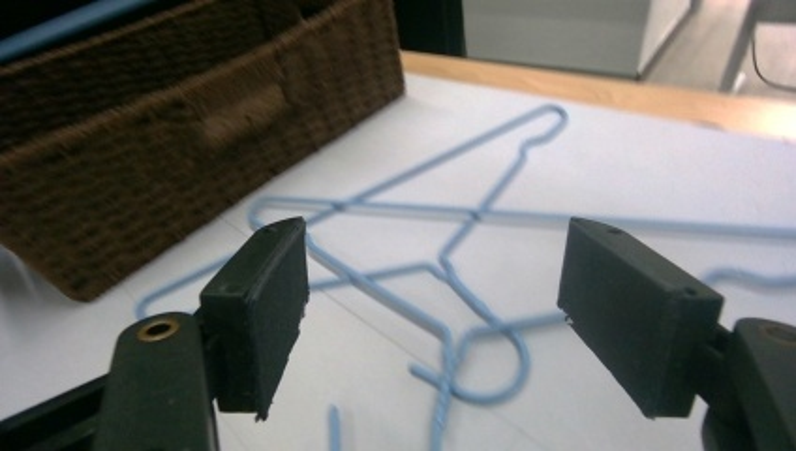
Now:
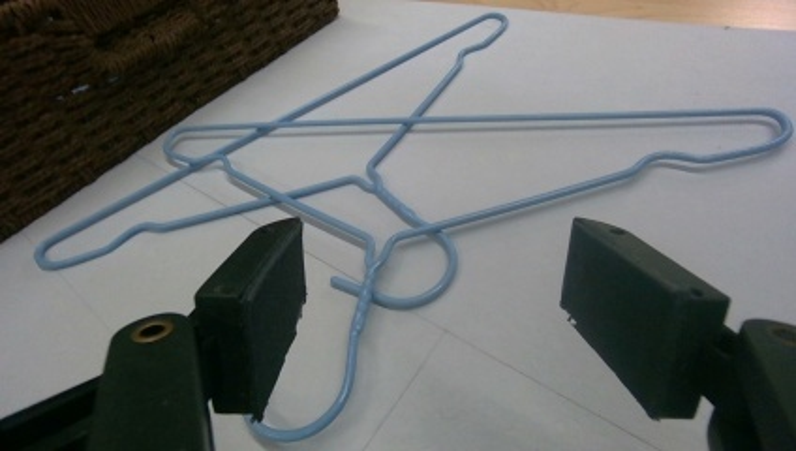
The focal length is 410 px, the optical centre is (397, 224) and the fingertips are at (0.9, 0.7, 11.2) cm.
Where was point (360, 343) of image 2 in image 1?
[442, 436]
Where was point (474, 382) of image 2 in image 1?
out of view
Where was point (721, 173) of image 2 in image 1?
[787, 298]
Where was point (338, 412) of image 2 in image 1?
out of view
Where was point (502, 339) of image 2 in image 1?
[575, 446]
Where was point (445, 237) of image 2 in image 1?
[518, 336]
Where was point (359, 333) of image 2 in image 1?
[442, 428]
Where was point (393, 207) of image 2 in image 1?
[466, 299]
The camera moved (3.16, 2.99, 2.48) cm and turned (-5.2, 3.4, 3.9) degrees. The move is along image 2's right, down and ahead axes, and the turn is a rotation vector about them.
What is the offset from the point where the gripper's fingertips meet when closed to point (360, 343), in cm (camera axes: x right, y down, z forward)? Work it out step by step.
In image 1: (442, 436)
Lens distortion: small
Corrected for the turn = (442, 436) rotated by (5.2, -3.4, -3.9) degrees = (429, 387)
Disparity in x = 429 − 360 = 69 px
Pixels from centre = 429 − 397 = 32 px
Depth = (focal length × move right − pixels from centre × move ahead) / disparity = (410 × 3.16 − 32 × 2.48) / 69 = (1295.6 − 79.36) / 69 = 1216.24 / 69 = 17.6 cm
Right of the camera = (x − centre x) × depth / focal length = (360 − 397) × 17.6 / 410 = -1.6 cm
Down from the camera = (y − centre y) × depth / focal length = (343 − 224) × 17.6 / 410 = 5.1 cm
Offset = (right, down, depth) − fingertips = (-1.6, 5.1, 17.6) − (0.9, 0.7, 11.2) = (-2.5, 4.4, 6.4) cm
Between the fingers? no
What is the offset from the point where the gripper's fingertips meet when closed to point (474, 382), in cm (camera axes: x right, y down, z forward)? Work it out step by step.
In image 1: out of view, so can't triangulate
Depth ≈ 16.2 cm
Right of the camera = (x − centre x) × depth / focal length = (474 − 397) × 16.2 / 410 = 3.0 cm
Down from the camera = (y − centre y) × depth / focal length = (382 − 224) × 16.2 / 410 = 6.2 cm
Offset = (right, down, depth) − fingertips = (3.0, 6.2, 16.2) − (0.9, 0.7, 11.2) = (2.1, 5.5, 5.0) cm
Between the fingers? no
